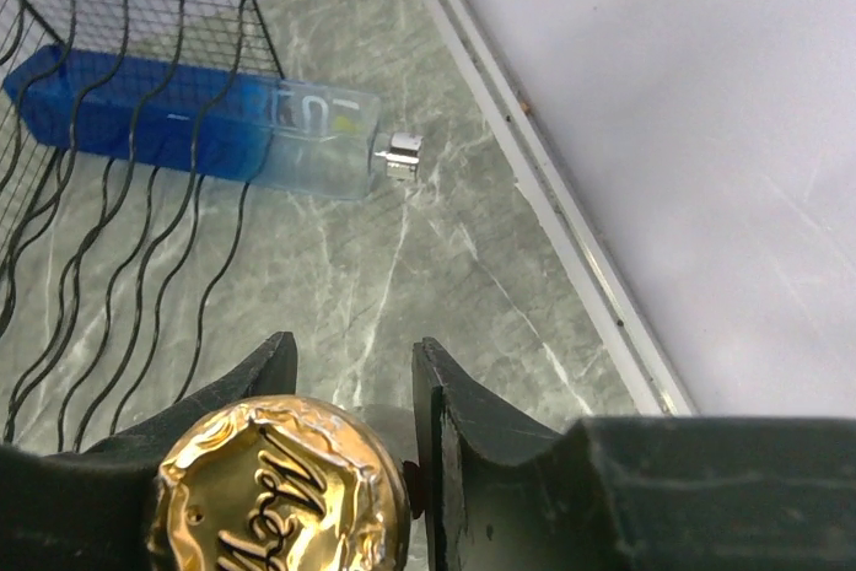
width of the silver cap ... 0.03 meters
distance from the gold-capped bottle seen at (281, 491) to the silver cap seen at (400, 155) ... 0.32 meters
